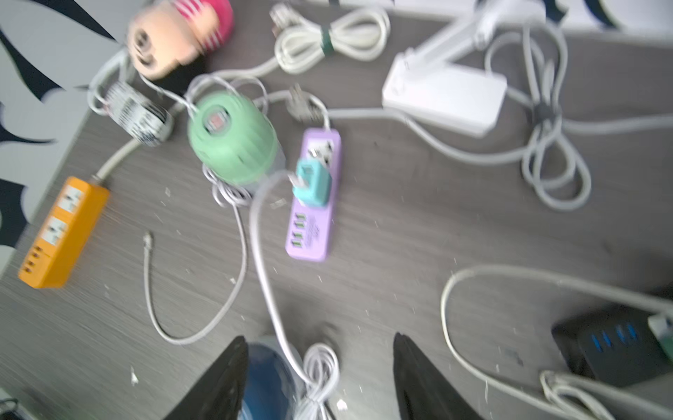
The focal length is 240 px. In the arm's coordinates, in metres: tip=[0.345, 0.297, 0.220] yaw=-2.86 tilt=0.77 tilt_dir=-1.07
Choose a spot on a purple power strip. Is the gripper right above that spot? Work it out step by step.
Purple power strip: at (315, 235)
Where the gripper would land: (360, 306)
Gap right in the image ≈ -0.047 m
Gap up in the image ≈ 0.076 m
Image right, in the arm's axes = (cos(yaw), sin(yaw)) = (cos(-2.86), sin(-2.86)) = (-0.961, -0.278)
Image up, in the arm's axes = (-sin(yaw), cos(yaw)) = (0.278, -0.961)
Move = gap right × image right + gap up × image up = -0.047 × (-0.961, -0.278) + 0.076 × (0.278, -0.961) = (0.066, -0.060) m
New position = tip + move = (0.345, 0.297) + (0.066, -0.060) = (0.411, 0.237) m
Length of the move = √(0.066² + (-0.060)²) = 0.089 m
Lined up (within 0.02 m)? 0.089 ≥ 0.02, so no
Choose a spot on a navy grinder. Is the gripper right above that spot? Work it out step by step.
Navy grinder: at (265, 378)
Where the gripper would land: (360, 306)
Gap right in the image ≈ -0.076 m
Gap up in the image ≈ -0.049 m
Image right, in the arm's axes = (cos(yaw), sin(yaw)) = (cos(-2.86), sin(-2.86)) = (-0.961, -0.278)
Image up, in the arm's axes = (-sin(yaw), cos(yaw)) = (0.278, -0.961)
Move = gap right × image right + gap up × image up = -0.076 × (-0.961, -0.278) + (-0.049) × (0.278, -0.961) = (0.059, 0.068) m
New position = tip + move = (0.345, 0.297) + (0.059, 0.068) = (0.404, 0.365) m
Length of the move = √(0.059² + 0.068²) = 0.090 m
Lined up (within 0.02 m)? 0.090 ≥ 0.02, so no
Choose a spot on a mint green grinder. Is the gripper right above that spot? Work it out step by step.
Mint green grinder: at (233, 140)
Where the gripper would land: (360, 306)
Gap right in the image ≈ -0.113 m
Gap up in the image ≈ 0.152 m
Image right, in the arm's axes = (cos(yaw), sin(yaw)) = (cos(-2.86), sin(-2.86)) = (-0.961, -0.278)
Image up, in the arm's axes = (-sin(yaw), cos(yaw)) = (0.278, -0.961)
Move = gap right × image right + gap up × image up = -0.113 × (-0.961, -0.278) + 0.152 × (0.278, -0.961) = (0.151, -0.115) m
New position = tip + move = (0.345, 0.297) + (0.151, -0.115) = (0.496, 0.182) m
Length of the move = √(0.151² + (-0.115)²) = 0.190 m
Lined up (within 0.02 m)? 0.190 ≥ 0.02, so no
